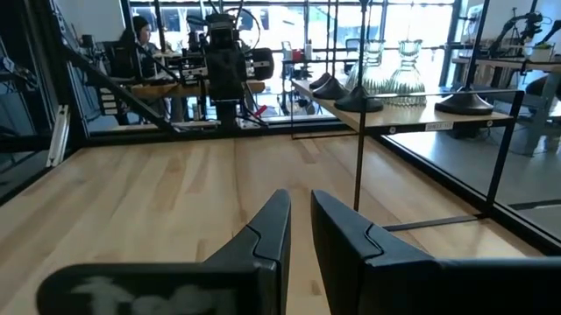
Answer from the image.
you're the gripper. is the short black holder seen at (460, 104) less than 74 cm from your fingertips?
yes

